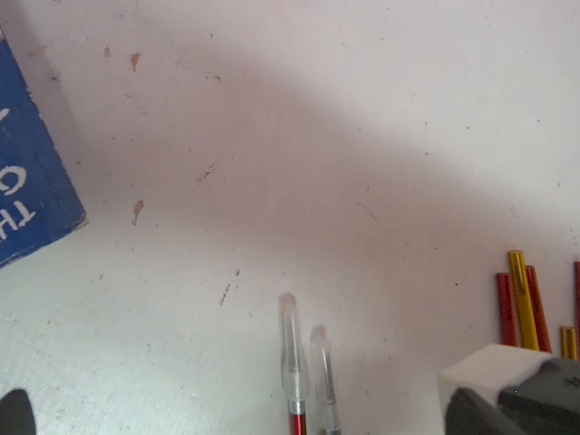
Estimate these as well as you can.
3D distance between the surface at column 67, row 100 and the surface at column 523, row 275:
29 centimeters
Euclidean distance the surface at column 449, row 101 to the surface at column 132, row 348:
23 centimeters
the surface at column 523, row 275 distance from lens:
30 centimeters
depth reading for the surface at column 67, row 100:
16 centimeters
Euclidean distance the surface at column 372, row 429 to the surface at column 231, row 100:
18 centimeters
